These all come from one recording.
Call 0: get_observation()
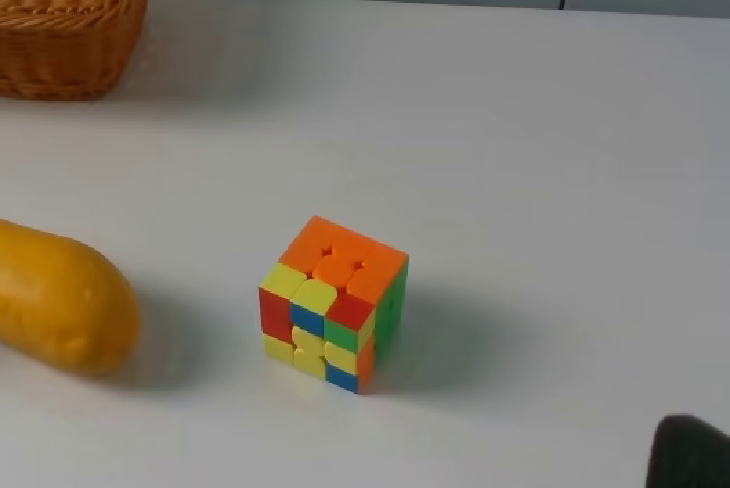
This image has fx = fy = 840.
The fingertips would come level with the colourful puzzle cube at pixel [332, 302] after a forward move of 9.5 inches.
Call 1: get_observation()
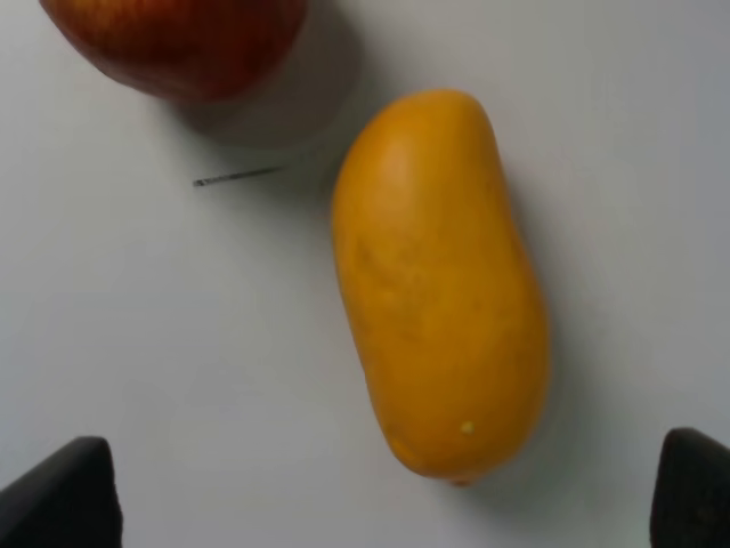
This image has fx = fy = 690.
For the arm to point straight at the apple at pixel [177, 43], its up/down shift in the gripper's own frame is 2.3 inches up.
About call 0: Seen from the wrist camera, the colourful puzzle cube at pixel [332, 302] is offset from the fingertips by 0.9 inches to the right.
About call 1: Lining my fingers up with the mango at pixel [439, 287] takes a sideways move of 0.8 inches to the right.
